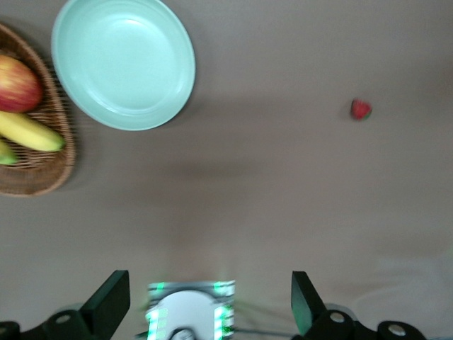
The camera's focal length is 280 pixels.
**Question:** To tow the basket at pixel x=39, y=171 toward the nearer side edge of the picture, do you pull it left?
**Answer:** yes

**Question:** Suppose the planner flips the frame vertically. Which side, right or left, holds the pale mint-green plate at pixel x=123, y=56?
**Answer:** left

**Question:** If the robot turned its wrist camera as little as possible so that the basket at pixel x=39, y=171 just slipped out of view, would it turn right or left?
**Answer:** right

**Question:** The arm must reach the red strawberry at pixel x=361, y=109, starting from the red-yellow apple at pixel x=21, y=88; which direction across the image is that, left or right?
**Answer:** right

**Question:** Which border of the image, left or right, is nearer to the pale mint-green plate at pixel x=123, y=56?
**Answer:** left

